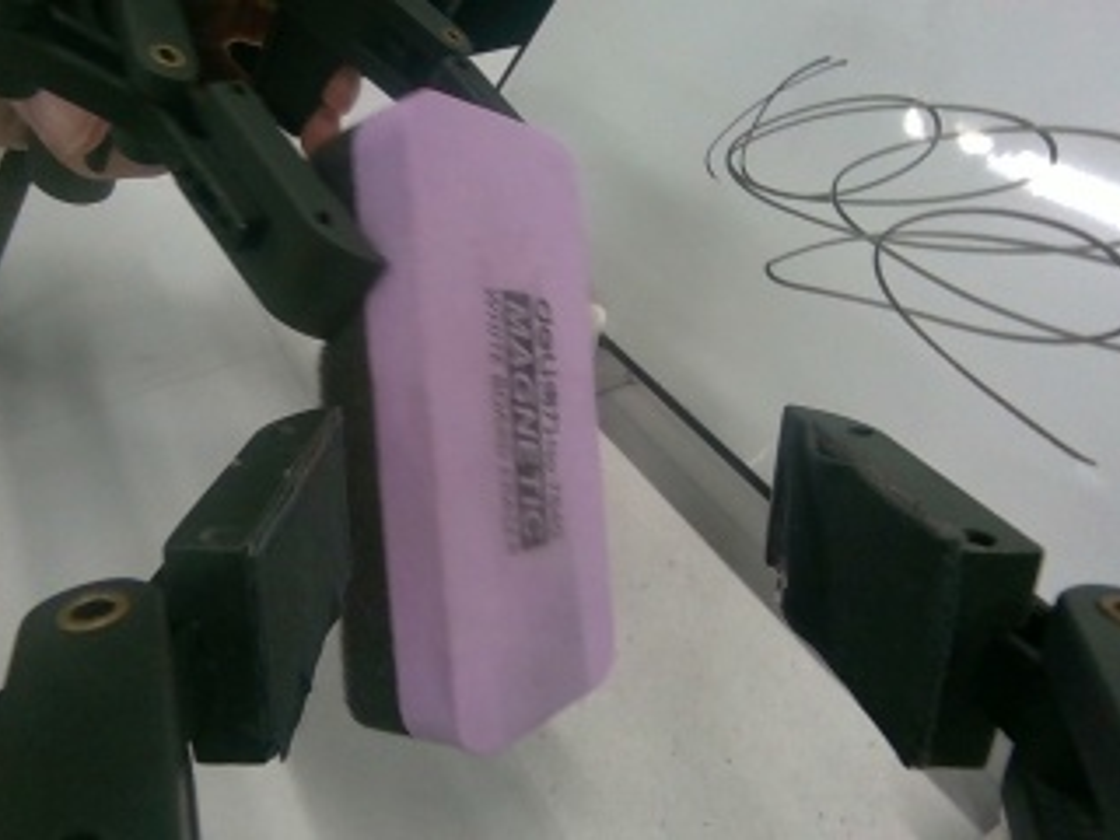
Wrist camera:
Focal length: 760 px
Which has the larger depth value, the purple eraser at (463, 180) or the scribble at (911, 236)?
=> the scribble
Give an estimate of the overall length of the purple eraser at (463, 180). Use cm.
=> roughly 11 cm
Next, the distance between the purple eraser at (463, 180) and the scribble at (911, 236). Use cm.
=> roughly 12 cm
